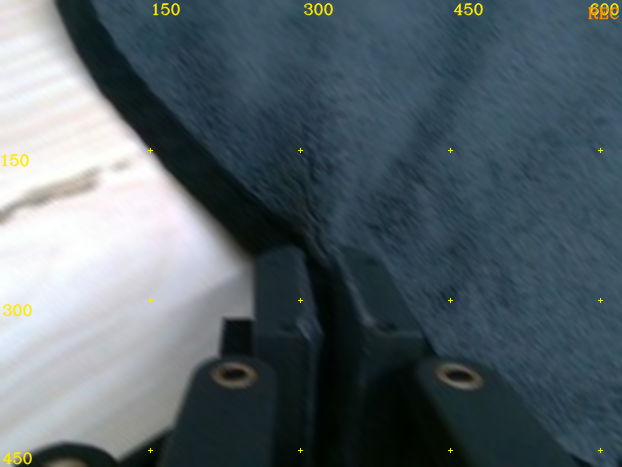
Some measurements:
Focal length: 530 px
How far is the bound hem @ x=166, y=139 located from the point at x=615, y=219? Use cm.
10.2 centimetres.
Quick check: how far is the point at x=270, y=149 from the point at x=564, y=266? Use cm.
6.6 centimetres.
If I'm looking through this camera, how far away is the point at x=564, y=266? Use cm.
11.2 centimetres.
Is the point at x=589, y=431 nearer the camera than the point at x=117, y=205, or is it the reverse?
The point at x=589, y=431.
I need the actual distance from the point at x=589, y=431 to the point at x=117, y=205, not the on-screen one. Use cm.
10.6 centimetres.
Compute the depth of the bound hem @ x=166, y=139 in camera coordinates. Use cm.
11.5 centimetres.
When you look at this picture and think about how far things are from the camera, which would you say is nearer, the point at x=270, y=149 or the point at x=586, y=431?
The point at x=586, y=431.
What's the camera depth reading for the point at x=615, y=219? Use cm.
12.4 centimetres.
